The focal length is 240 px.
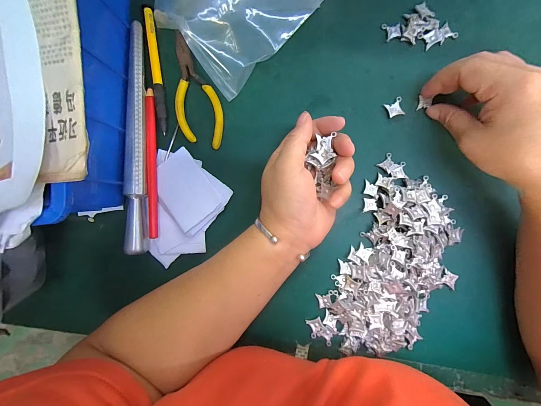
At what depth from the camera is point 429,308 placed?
0.812ft

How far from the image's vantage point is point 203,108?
0.26m

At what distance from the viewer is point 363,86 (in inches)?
9.95

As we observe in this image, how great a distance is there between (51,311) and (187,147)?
25.0cm

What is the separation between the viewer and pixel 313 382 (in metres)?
0.19

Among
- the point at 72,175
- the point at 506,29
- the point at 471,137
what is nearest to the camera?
the point at 72,175

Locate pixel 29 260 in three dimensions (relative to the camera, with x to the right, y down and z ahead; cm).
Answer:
(-25.1, 6.0, 25.4)

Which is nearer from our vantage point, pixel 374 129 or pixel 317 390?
pixel 317 390

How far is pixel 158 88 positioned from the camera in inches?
10.12

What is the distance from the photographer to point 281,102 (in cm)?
25.5

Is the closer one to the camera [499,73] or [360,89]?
[499,73]

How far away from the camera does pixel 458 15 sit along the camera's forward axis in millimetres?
246

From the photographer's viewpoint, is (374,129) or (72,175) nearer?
(72,175)

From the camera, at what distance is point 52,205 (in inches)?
7.09

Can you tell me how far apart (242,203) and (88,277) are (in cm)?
20.6

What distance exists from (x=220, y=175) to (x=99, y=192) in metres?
0.13

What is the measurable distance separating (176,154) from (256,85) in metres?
0.11

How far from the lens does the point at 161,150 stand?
262 mm

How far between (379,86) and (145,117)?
0.803 ft

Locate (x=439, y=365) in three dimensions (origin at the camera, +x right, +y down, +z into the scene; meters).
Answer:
(0.171, 0.165, 0.247)

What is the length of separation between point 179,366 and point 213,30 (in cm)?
29.8

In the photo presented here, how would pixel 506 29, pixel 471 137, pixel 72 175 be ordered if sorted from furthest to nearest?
pixel 506 29 → pixel 471 137 → pixel 72 175

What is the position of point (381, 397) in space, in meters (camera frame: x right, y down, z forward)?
(0.080, 0.141, 0.176)
